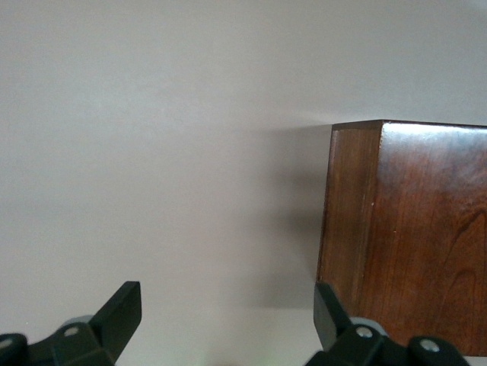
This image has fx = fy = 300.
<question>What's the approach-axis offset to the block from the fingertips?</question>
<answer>25.1 centimeters</answer>
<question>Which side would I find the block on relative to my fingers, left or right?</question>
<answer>Right</answer>
